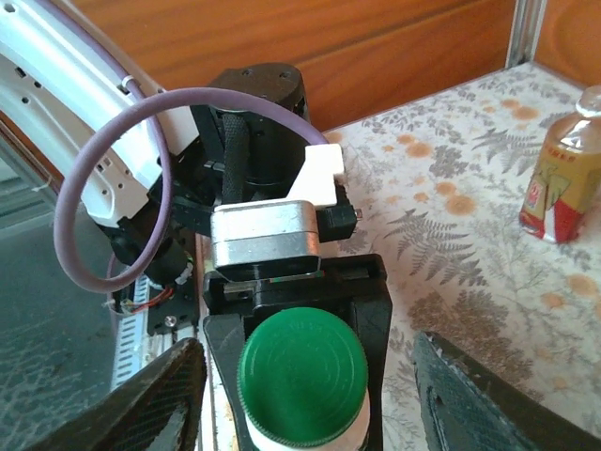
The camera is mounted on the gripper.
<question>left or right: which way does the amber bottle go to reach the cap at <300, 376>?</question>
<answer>left</answer>
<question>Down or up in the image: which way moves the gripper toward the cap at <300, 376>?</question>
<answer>down</answer>
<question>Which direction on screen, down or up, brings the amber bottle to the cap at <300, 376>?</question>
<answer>down</answer>
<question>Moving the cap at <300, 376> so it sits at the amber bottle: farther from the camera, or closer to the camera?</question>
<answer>farther</answer>
